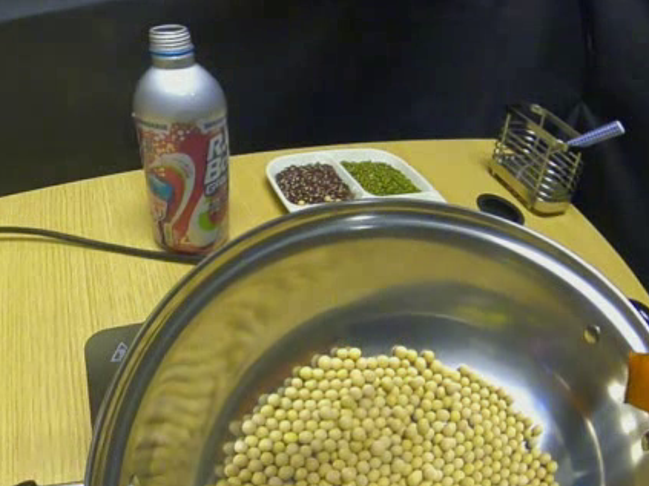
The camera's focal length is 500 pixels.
Input: Next, the distance between the surface at column 226, row 344 and the surface at column 293, row 295. Measure in mm. Digits only.
Output: 41
Input: Between the surface at column 376, row 476 and the surface at column 59, row 278, what's closest to the camera?
Output: surface at column 376, row 476
Input: How far is the surface at column 447, row 232 to the surface at column 151, row 456, in mm? Digits only.
Output: 170
Input: the surface at column 226, row 344 vs the surface at column 151, row 456, which is further away
Output: surface at column 226, row 344
